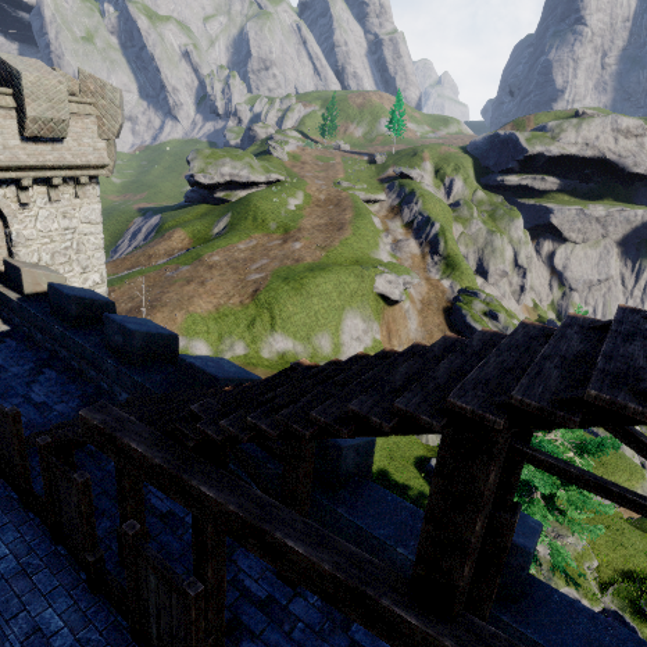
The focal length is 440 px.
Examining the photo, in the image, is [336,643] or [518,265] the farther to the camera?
[518,265]

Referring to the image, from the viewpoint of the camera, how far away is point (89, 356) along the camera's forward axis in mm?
11693

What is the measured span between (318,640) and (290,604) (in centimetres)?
66

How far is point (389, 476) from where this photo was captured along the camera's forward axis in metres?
24.7

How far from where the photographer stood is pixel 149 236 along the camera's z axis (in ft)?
201

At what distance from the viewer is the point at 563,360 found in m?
2.84

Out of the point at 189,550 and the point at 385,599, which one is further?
the point at 189,550

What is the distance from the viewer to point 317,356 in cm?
3869

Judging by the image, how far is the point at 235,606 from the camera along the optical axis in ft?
23.0

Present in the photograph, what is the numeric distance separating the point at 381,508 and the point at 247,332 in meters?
31.2

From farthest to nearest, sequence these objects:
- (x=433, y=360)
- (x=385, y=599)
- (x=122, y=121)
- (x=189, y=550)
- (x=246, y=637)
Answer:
(x=122, y=121) > (x=189, y=550) > (x=246, y=637) > (x=433, y=360) > (x=385, y=599)

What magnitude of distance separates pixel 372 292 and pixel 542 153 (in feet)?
139

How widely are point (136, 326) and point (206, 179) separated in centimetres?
5402

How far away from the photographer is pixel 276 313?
3868cm

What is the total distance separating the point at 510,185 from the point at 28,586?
75.3m

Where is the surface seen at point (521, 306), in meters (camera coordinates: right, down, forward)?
(27.73, -2.54, 61.05)

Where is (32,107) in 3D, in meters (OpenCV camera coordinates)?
(-8.76, -6.54, 13.38)

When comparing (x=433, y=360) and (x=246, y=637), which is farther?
(x=246, y=637)

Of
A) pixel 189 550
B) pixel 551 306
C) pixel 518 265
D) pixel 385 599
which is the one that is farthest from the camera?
pixel 551 306

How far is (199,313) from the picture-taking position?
37.3m

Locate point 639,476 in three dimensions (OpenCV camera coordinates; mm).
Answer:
(18750, 9037, 26230)

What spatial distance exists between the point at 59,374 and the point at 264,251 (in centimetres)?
3516

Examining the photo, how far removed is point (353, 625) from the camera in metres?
6.87
